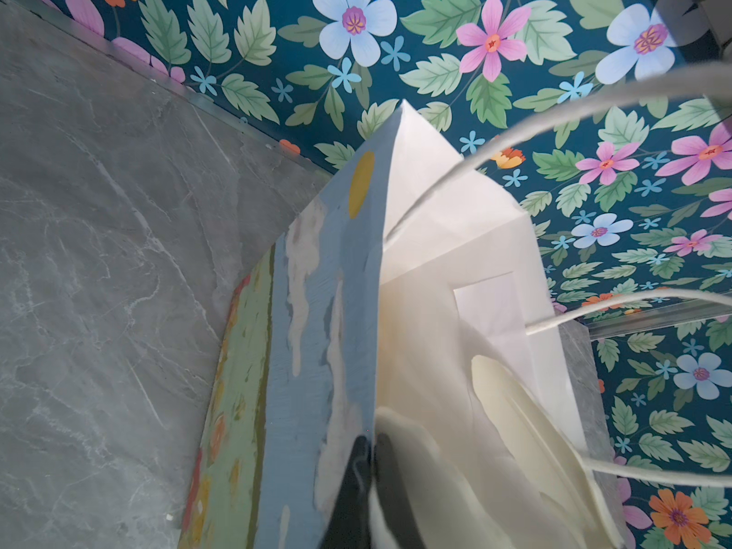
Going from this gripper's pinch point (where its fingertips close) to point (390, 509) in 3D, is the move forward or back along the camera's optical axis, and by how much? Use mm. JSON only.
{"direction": "back", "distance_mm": 29}

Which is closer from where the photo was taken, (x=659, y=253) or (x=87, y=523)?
(x=87, y=523)

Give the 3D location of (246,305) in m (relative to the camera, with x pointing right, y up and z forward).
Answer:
(-0.100, -0.024, 0.260)

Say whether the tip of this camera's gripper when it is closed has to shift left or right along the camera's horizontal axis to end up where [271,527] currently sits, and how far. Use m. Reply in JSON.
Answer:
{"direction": "left", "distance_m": 0.042}

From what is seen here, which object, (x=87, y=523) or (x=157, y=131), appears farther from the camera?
(x=157, y=131)

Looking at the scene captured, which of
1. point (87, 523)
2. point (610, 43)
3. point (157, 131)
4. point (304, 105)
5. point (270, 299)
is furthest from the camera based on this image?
point (304, 105)

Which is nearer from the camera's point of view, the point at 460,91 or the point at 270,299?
the point at 270,299

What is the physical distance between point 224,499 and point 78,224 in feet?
0.889

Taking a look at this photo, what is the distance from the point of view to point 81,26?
367 millimetres

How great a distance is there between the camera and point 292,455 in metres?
0.128

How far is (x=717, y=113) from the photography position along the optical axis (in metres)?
0.342

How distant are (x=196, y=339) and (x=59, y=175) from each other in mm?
192

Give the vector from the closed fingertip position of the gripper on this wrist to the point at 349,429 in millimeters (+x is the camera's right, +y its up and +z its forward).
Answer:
(-7, 6, 3)

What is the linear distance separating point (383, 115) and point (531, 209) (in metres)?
0.289

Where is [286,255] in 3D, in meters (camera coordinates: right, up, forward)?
(-0.050, 0.011, 0.196)

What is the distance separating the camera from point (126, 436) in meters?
0.260

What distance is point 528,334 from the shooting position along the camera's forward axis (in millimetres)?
175

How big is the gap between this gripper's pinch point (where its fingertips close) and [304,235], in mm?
117

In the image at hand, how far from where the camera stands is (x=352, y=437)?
9.3 centimetres

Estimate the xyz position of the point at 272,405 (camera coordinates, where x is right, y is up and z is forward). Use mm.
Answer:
(-47, -62, 156)

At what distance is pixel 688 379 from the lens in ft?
2.050

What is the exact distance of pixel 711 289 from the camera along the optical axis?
0.601m

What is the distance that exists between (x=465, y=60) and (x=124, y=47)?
409mm

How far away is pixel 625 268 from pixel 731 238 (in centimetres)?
14.4

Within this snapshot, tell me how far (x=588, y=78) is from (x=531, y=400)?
14.19 inches

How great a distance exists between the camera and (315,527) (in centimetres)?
10.2

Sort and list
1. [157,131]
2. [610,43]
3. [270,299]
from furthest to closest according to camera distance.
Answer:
[157,131] → [610,43] → [270,299]
